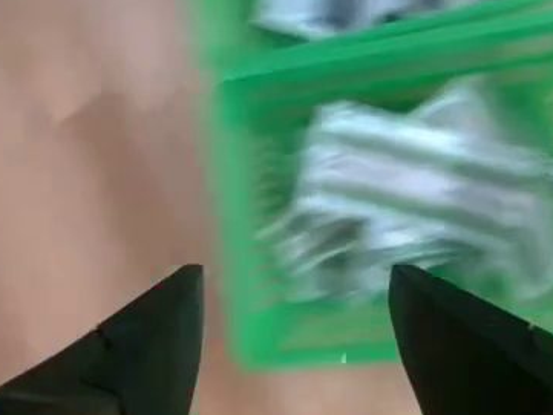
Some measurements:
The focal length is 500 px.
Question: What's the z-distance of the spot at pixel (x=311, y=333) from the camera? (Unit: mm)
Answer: Estimated at 231 millimetres.

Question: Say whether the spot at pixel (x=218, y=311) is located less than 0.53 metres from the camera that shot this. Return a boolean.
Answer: true

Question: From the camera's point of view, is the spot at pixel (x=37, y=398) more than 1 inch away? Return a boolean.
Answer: true

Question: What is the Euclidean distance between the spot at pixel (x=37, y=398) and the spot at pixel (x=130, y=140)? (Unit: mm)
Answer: Approximately 229 millimetres.

